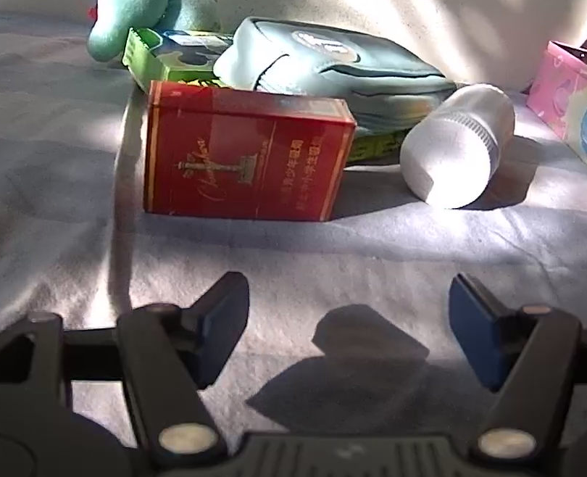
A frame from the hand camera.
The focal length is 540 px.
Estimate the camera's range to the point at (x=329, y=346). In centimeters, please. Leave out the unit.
19.5
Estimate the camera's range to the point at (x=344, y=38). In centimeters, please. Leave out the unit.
34.5
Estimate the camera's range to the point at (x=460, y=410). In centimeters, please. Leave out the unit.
17.9
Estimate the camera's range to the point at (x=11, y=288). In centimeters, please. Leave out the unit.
18.1
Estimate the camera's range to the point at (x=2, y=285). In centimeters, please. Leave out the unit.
18.1
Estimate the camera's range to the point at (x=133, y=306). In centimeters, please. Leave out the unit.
19.2
